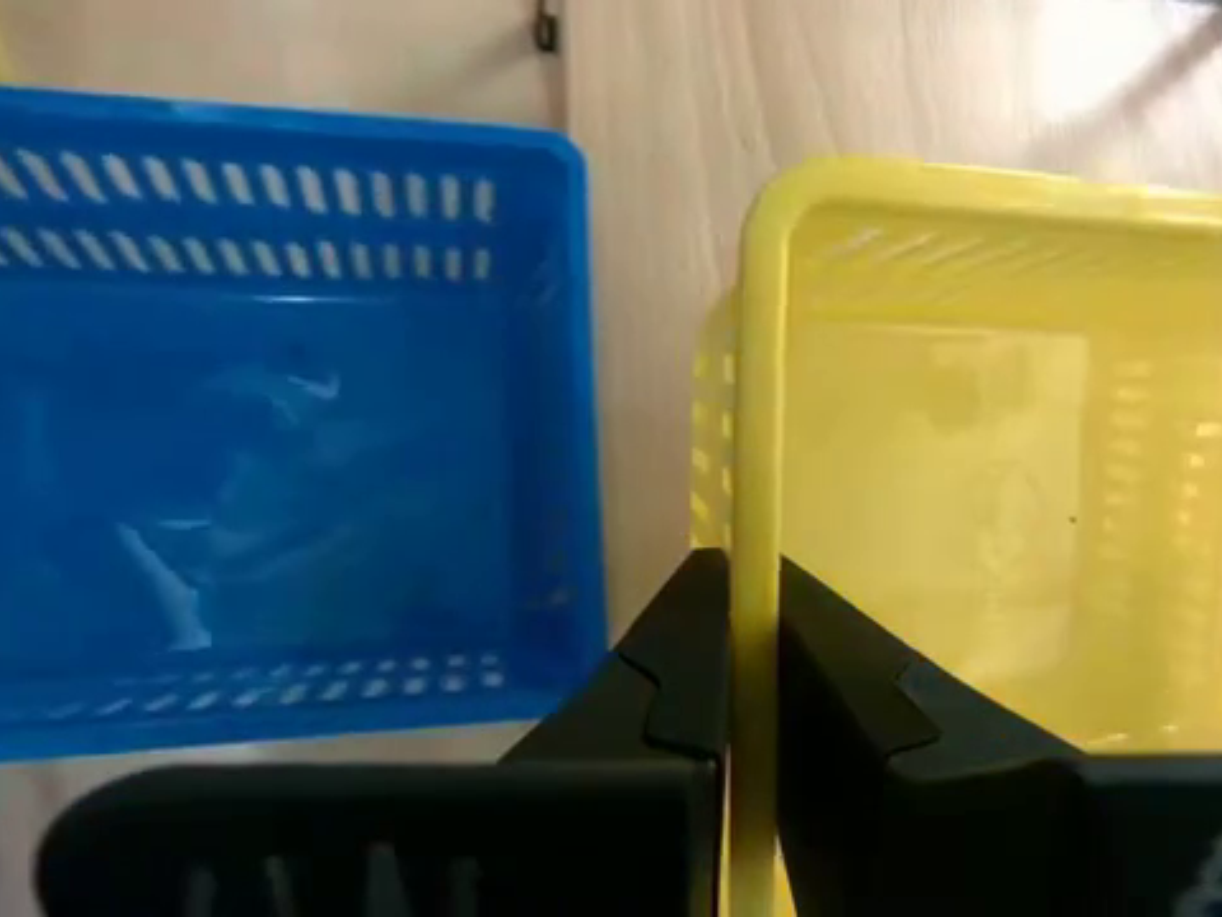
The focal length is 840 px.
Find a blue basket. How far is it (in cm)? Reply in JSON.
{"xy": [235, 510], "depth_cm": 18.2}
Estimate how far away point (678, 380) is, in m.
0.212
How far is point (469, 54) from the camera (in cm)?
21.6
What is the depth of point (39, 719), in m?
0.148
